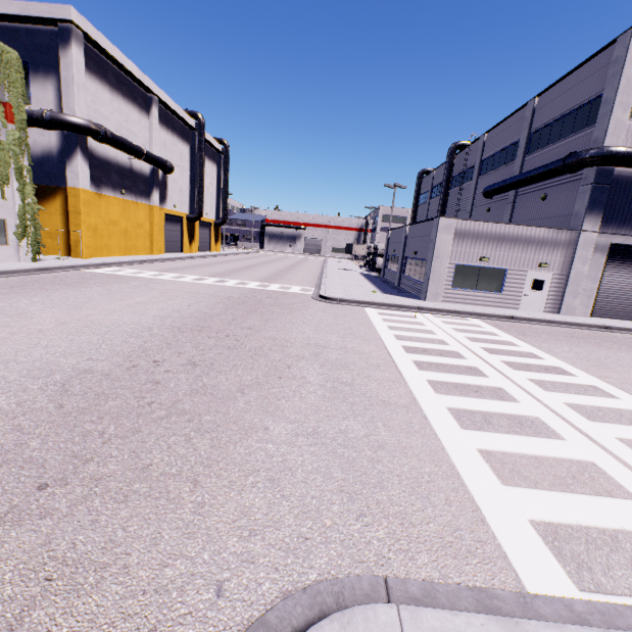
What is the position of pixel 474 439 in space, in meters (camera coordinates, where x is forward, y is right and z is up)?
(5.54, 2.68, -2.09)

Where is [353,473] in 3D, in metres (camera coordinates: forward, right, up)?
(4.41, 0.51, -2.12)

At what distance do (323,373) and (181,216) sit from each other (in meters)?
39.5

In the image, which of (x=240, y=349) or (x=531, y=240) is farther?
(x=531, y=240)

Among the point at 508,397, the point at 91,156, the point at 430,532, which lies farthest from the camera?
the point at 91,156

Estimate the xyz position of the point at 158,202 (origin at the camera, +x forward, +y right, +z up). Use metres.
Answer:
(33.64, -16.22, 11.69)

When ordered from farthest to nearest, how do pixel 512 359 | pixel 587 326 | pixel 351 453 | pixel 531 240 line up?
1. pixel 531 240
2. pixel 587 326
3. pixel 512 359
4. pixel 351 453

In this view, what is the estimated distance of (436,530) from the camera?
3.63m

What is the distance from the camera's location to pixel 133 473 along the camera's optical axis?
4019 millimetres

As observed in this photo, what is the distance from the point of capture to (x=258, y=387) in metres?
6.68

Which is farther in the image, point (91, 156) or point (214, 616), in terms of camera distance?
point (91, 156)

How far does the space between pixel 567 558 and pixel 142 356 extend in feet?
26.5

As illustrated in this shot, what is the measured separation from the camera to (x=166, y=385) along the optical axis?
6.37 metres

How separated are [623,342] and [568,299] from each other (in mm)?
5227

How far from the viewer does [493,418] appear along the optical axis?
638 centimetres

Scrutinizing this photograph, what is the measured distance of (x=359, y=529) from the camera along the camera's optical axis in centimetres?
354

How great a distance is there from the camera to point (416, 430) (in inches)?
222

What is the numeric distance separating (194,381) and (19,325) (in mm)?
6255

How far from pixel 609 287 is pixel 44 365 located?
26.7m

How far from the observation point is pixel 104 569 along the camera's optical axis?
2.87 m

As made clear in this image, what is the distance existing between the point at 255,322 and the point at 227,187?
4475 cm

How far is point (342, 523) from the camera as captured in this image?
3598mm

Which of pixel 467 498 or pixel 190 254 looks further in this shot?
pixel 190 254
